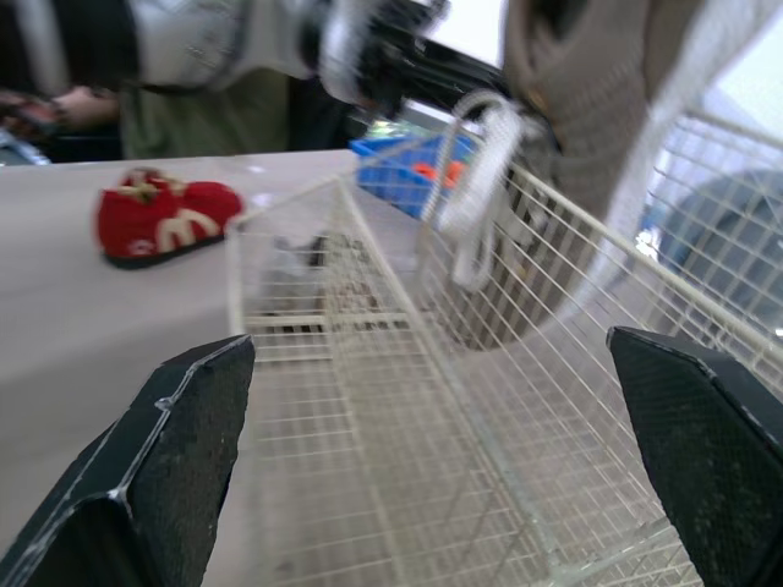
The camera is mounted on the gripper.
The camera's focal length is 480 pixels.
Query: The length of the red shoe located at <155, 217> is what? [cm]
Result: My estimate is 12.3 centimeters.
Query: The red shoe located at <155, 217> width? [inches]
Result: The red shoe located at <155, 217>: about 3.2 inches.
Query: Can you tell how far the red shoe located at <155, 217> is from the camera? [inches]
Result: Roughly 16.4 inches from the viewpoint.
